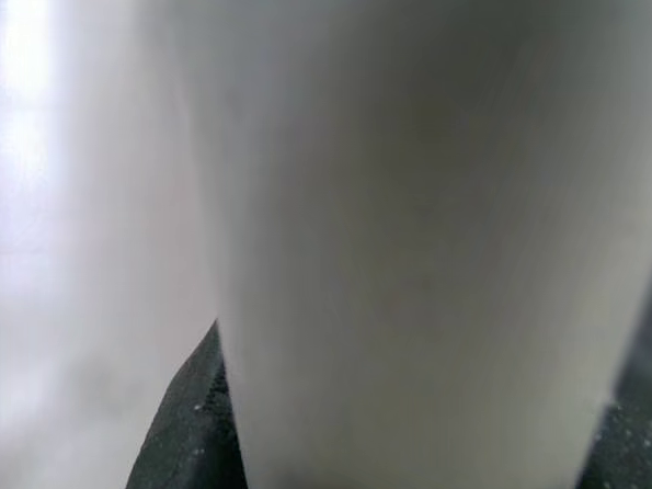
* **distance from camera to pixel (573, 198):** 86 mm
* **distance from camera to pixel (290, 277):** 69 mm
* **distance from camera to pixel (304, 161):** 68 mm
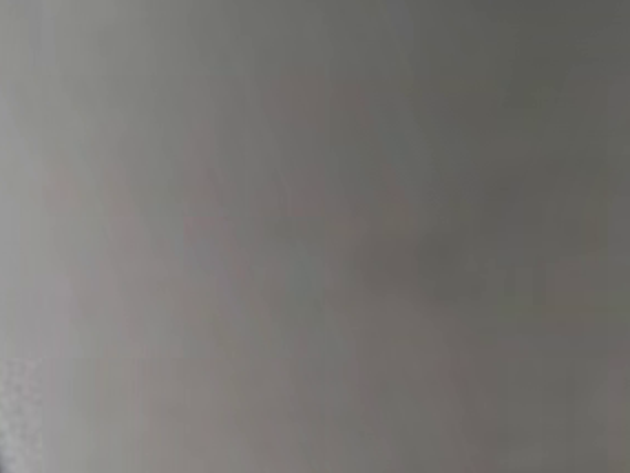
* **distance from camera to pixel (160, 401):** 49 mm
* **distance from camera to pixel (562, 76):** 42 mm
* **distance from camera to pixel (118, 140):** 44 mm
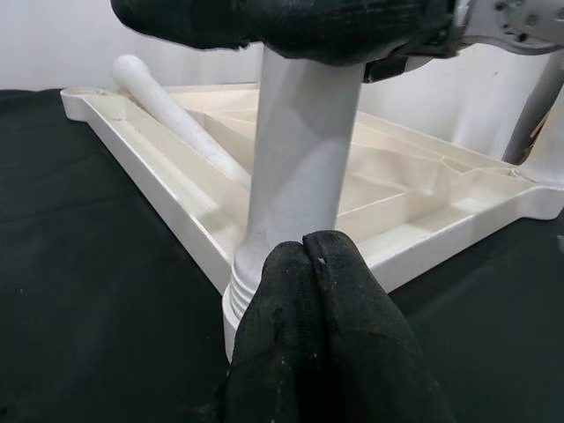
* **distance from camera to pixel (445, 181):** 350 mm
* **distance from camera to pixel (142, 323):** 198 mm
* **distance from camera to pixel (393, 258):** 212 mm
